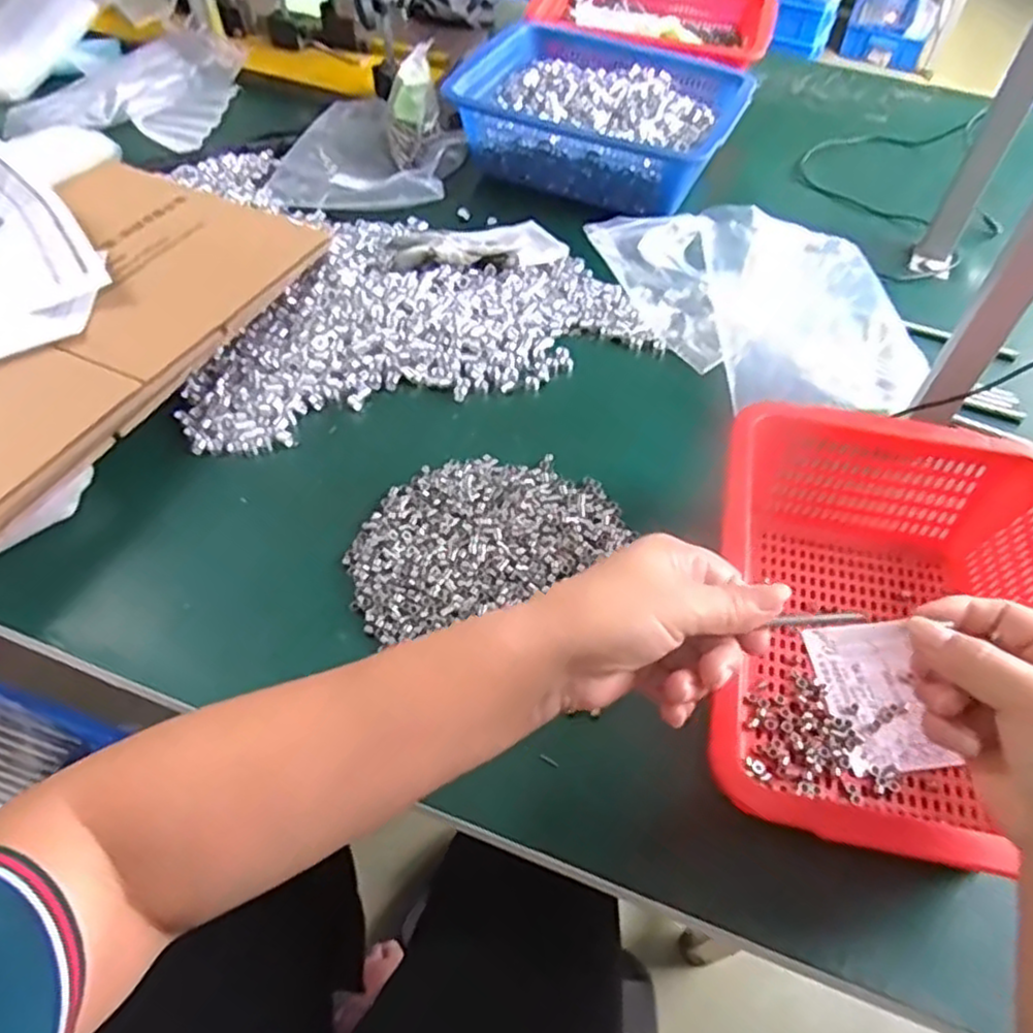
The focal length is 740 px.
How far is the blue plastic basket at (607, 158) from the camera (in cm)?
87.3
